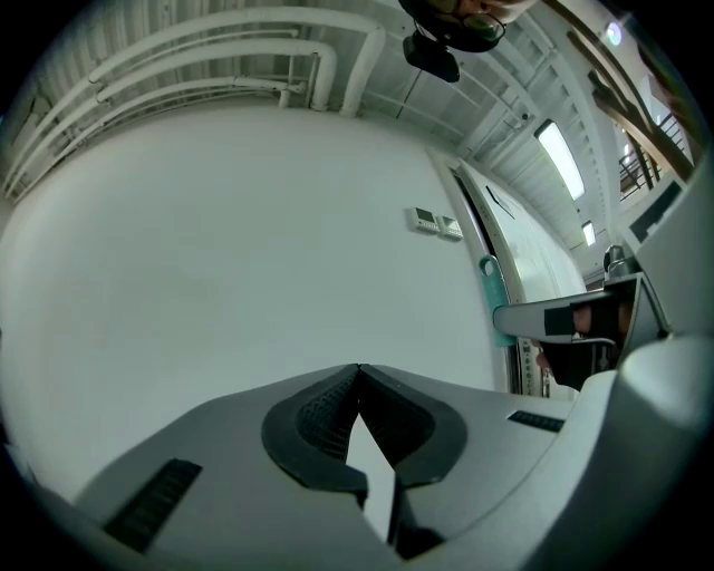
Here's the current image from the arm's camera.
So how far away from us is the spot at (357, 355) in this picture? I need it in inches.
12.0 inches

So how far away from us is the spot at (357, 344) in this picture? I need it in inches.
12.3 inches

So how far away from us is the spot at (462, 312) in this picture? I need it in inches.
16.6 inches

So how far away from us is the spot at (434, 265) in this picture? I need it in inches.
17.7 inches

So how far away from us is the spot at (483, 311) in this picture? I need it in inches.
17.9 inches

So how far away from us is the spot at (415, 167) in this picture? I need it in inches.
25.7 inches

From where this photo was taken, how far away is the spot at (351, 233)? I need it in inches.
15.9 inches

